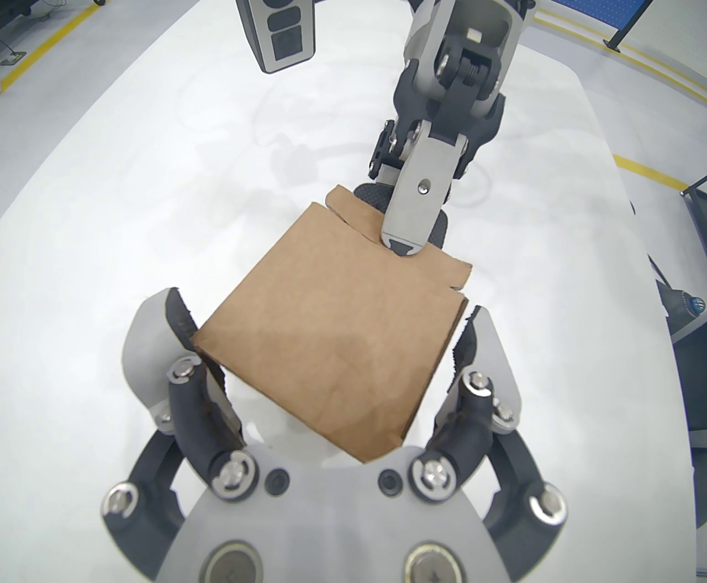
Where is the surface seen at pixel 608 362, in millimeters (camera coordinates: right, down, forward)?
(226, 55, 206)

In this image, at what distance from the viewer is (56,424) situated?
0.14 metres

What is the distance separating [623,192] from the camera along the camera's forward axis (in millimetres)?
300

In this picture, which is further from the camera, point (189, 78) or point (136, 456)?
point (189, 78)

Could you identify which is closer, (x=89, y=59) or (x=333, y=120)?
(x=333, y=120)

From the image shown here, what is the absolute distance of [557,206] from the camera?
10.53 inches

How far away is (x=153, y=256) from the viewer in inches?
7.14

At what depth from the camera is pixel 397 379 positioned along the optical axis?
0.09 m

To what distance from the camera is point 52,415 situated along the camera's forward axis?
13.6cm

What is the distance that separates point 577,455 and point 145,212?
36.0 centimetres

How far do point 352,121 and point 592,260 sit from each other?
27.6cm

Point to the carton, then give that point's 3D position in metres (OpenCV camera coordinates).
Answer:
(331,336), at (-0.002, 0.014, 0.095)

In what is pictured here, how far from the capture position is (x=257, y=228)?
20.2 centimetres

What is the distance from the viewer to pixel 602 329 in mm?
218

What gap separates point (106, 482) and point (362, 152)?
30.3cm

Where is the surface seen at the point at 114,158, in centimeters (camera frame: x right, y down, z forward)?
(-18.6, -11.5, 20.8)

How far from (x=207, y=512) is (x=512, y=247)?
276 millimetres

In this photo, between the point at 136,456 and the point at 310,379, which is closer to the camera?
the point at 310,379
